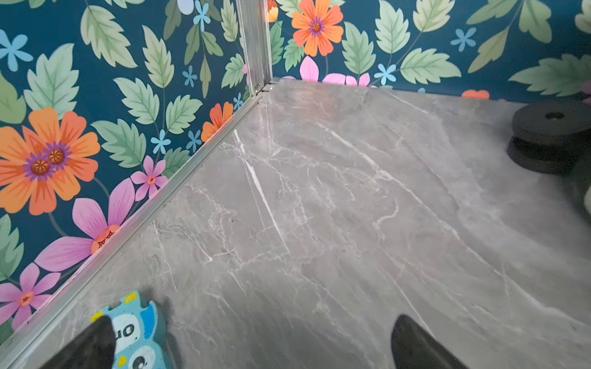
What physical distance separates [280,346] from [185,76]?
34.1cm

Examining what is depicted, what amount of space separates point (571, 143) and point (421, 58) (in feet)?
0.694

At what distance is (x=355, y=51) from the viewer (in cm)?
46.3

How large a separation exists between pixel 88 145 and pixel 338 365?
30.3 cm

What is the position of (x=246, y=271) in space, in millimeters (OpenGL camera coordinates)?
(-44, -70, -240)

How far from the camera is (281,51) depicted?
1.665 feet

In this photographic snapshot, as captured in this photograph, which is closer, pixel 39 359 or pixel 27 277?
pixel 39 359

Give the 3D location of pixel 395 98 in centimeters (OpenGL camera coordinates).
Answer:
(14.2, 11.9, -42.8)

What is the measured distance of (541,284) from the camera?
229 mm

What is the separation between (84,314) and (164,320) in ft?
0.248

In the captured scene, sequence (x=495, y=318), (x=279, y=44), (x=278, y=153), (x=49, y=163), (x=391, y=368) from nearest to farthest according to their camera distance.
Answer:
1. (x=391, y=368)
2. (x=495, y=318)
3. (x=49, y=163)
4. (x=278, y=153)
5. (x=279, y=44)

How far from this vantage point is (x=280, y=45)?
19.75 inches

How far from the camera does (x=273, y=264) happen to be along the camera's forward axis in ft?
0.801

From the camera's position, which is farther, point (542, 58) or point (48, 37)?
point (542, 58)

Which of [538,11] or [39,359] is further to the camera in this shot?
[538,11]

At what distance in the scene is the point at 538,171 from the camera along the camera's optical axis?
1.014 feet

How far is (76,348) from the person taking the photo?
0.071 m

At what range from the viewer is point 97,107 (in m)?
0.272

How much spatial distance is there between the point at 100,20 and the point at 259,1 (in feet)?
0.924

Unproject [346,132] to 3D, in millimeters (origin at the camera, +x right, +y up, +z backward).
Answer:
(65, 64, -378)

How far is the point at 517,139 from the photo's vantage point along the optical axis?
32.2 cm

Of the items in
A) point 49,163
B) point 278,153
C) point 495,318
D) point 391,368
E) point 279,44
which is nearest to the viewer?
point 391,368

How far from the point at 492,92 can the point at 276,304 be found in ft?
1.343
